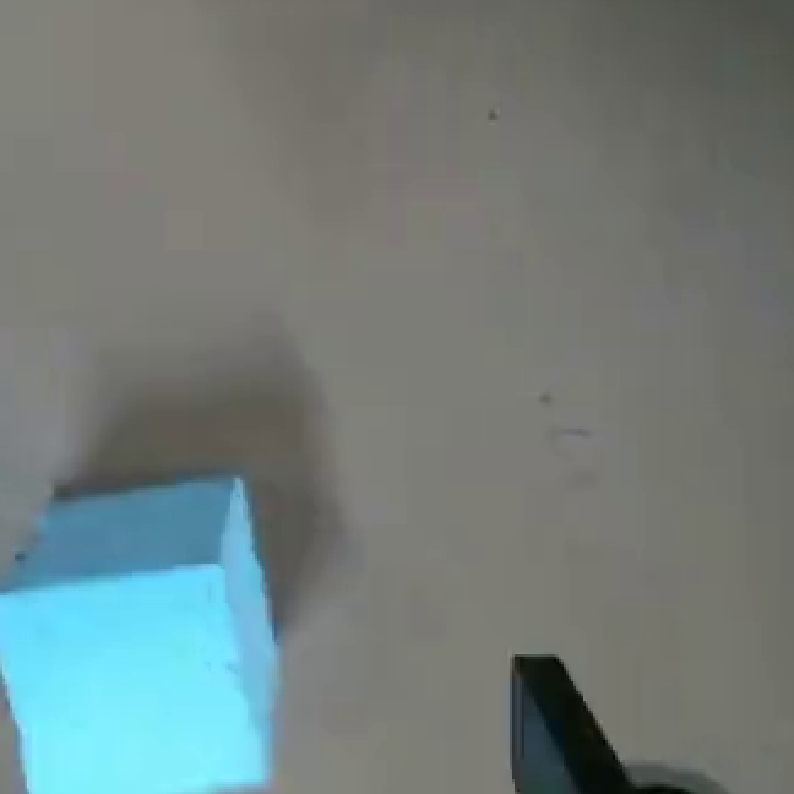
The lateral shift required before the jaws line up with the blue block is 3.0 centimeters left.
